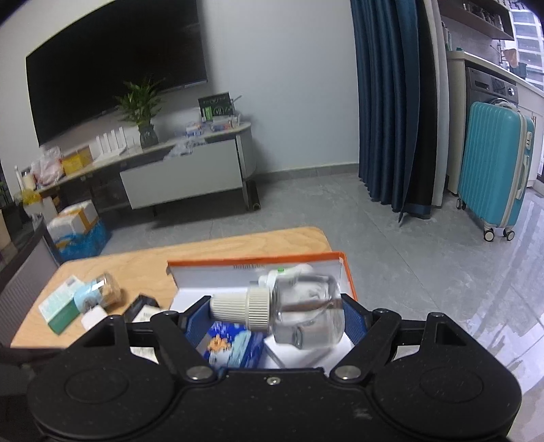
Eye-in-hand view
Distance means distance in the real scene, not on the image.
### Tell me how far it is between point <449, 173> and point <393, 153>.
55.4 centimetres.

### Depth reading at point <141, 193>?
114.4 centimetres.

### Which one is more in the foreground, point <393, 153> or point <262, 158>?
Point <393, 153>.

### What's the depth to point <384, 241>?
102.2 centimetres.

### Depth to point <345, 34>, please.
115.2 centimetres.

